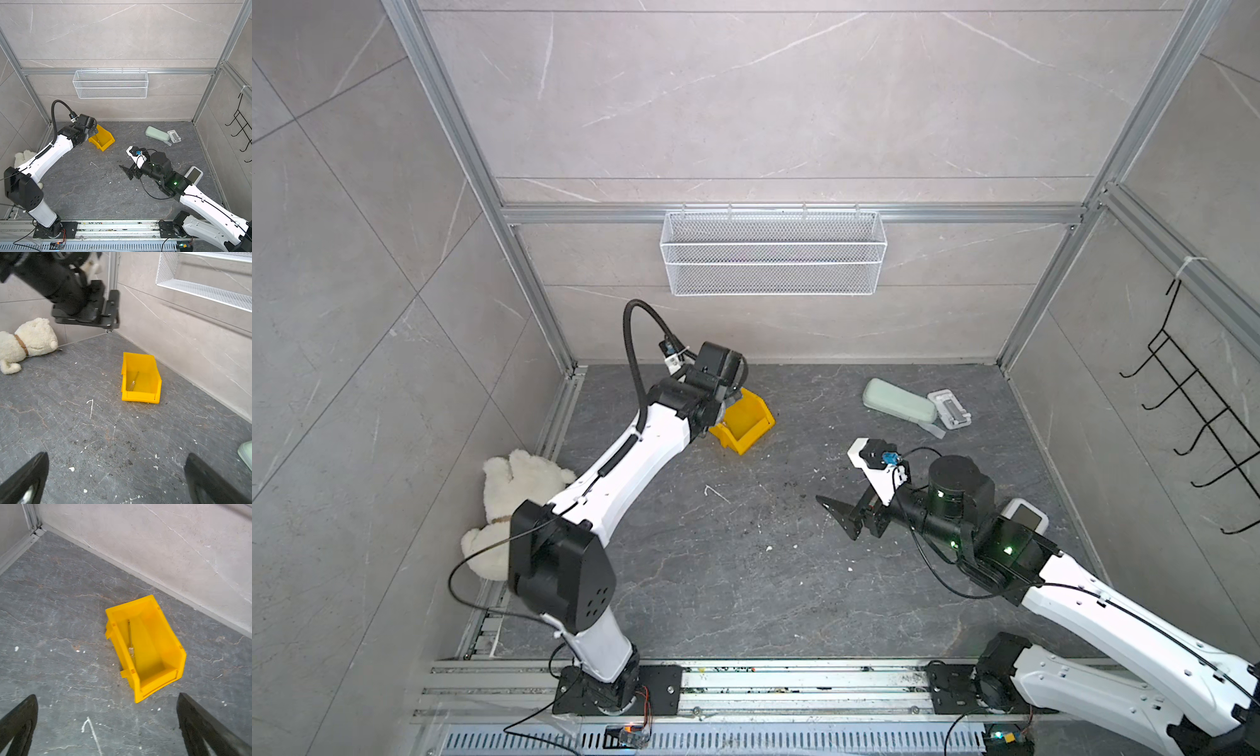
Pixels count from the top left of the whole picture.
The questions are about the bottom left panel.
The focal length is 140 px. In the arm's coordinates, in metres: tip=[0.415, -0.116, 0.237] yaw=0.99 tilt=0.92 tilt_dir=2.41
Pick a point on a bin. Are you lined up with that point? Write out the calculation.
Bin: at (163, 639)
Going straight down, the gripper lands at: (86, 700)
Offset right in the image ≈ 0.161 m
Offset up in the image ≈ 0.113 m
Image right, in the arm's axes = (cos(yaw), sin(yaw)) = (cos(0.99), sin(0.99)) = (0.549, 0.836)
Image up, in the arm's axes = (-sin(yaw), cos(yaw)) = (-0.836, 0.549)
Move = offset right × image right + offset up × image up = 0.161 × (0.549, 0.836) + 0.113 × (-0.836, 0.549) = (-0.006, 0.197) m
New position = tip + move = (0.415, -0.116) + (-0.006, 0.197) = (0.409, 0.081) m
Distance to move = √((-0.006)² + 0.197²) = 0.197 m
Lined up (within 0.02 m)? 0.197 ≥ 0.02, so no
